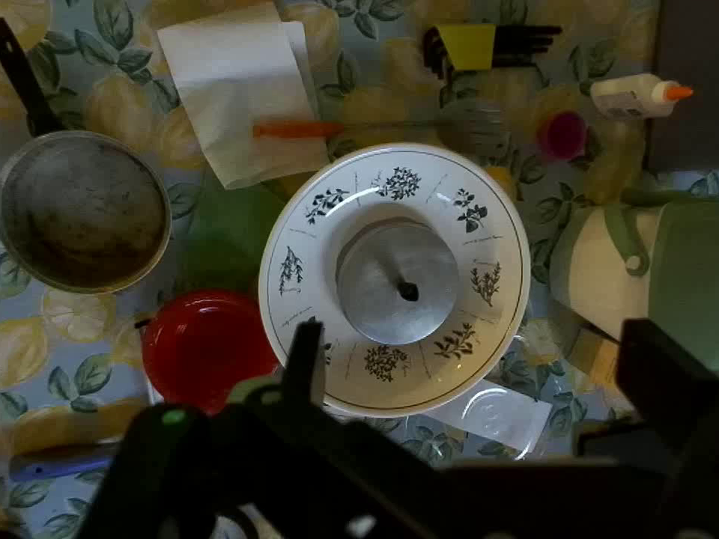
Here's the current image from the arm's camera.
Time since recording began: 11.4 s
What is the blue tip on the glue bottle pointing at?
The glue bottle's tip is orange, not blue, and it points toward the right.
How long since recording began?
11.4 seconds
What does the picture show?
A dim overhead view of a lemon-patterned tablecloth holding a plant-decorated dish with a metal lid on it, a pan, a red dish, a glue bottle and other household items, with dark gripper parts in front.
Next, the distance between the white paper at pixel column 241, row 82 and the bowl at pixel column 502, row 224. Give it in centimeters. Return JSON.
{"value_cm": 33.6}
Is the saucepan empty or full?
It looks empty.
What's the depth of the matte grey metal lid at pixel column 378, row 302 in this frame? Give it in centimeters. Return JSON.
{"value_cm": 64.9}
